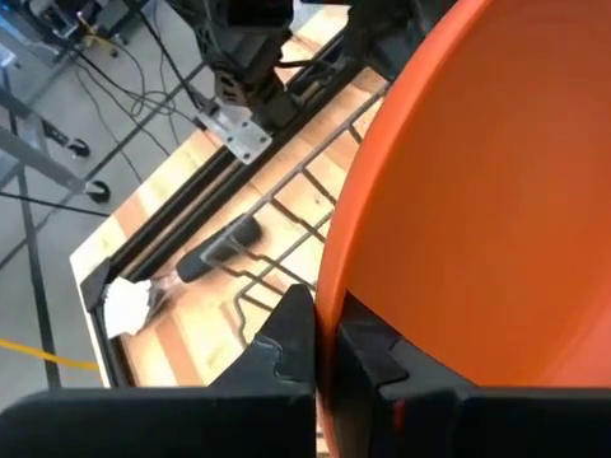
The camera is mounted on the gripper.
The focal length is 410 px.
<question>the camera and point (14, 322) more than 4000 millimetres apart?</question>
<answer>No</answer>
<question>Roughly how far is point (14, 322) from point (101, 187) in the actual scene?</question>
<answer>Approximately 817 millimetres.</answer>
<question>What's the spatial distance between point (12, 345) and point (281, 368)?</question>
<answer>933 millimetres or so.</answer>
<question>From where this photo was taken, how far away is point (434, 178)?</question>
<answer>About 112 millimetres.</answer>
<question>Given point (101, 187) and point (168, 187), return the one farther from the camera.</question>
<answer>Point (101, 187).</answer>
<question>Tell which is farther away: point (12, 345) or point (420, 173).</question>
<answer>Point (12, 345) lies farther out.</answer>
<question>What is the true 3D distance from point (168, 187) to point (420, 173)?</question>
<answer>It comes to 592 millimetres.</answer>
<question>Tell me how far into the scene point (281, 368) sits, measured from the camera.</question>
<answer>I'd say 63 millimetres.</answer>
